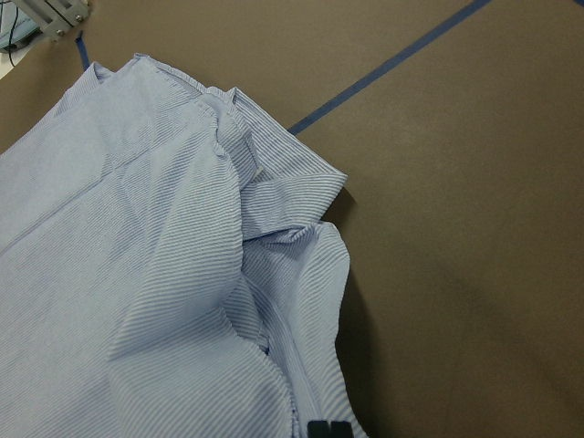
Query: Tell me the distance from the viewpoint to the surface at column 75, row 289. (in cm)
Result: I'd say 36.7 centimetres.
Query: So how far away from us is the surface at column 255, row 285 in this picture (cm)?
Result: Looks like 28.1 centimetres.
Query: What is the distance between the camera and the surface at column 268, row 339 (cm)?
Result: Around 25.7 centimetres.
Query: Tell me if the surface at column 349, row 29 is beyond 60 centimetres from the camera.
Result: No.
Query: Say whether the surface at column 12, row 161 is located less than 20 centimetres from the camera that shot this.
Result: No.
